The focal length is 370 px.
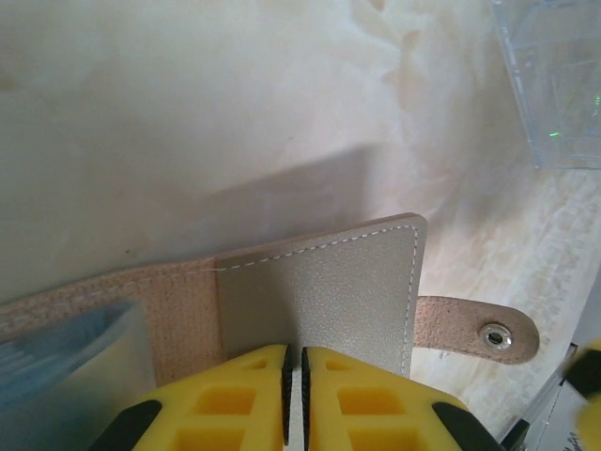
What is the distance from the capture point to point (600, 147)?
212 millimetres

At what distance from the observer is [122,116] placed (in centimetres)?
6.5

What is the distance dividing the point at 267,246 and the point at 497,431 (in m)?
0.42

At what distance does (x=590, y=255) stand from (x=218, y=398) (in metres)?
0.49

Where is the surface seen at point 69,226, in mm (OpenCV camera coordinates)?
(-40, 0, 65)

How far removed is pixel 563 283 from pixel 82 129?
17.29 inches

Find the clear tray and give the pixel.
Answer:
[554, 85]

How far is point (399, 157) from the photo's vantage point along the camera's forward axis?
0.402ft

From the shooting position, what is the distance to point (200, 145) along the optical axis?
0.08 metres

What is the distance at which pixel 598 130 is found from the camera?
0.21m

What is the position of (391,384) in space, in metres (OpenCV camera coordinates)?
(0.018, 0.030, 0.070)

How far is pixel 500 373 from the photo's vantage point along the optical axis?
0.31 metres

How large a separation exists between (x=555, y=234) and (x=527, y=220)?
3.23 inches

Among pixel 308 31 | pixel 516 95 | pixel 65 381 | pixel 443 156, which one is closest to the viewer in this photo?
pixel 65 381

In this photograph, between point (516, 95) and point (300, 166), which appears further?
point (516, 95)

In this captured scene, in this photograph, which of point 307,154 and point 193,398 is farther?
point 307,154

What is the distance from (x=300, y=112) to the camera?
9.0cm

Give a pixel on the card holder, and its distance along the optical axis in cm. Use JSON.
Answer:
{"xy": [319, 292], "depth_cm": 9.7}

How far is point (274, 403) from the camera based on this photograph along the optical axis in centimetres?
6.4
